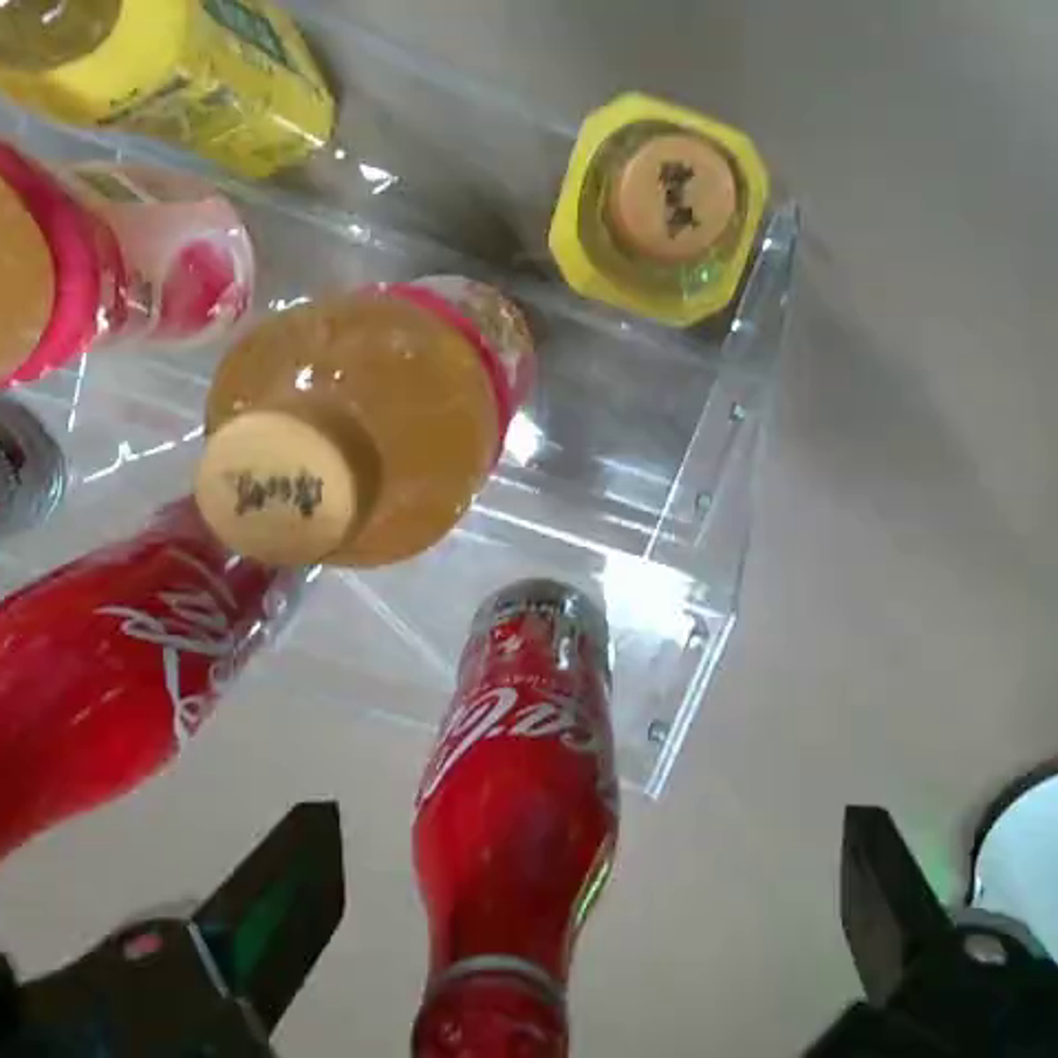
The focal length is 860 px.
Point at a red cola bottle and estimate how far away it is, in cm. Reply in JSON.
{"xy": [514, 816], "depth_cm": 19.0}
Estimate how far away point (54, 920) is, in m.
0.522
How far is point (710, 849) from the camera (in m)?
0.533
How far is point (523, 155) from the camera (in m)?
0.405
